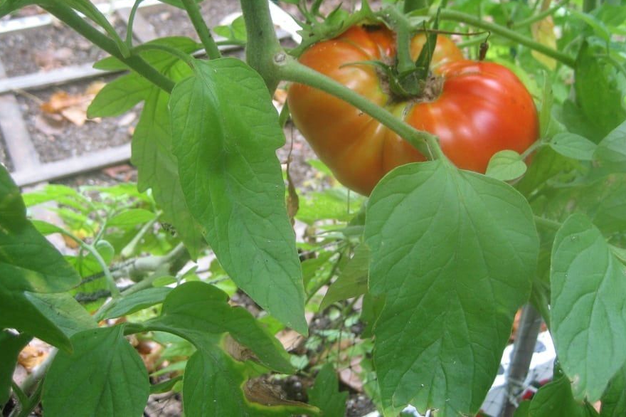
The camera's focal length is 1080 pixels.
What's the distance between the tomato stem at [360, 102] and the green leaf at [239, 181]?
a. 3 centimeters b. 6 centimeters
b
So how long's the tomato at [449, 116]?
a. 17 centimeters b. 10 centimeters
b
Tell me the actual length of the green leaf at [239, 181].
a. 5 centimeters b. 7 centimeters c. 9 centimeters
c
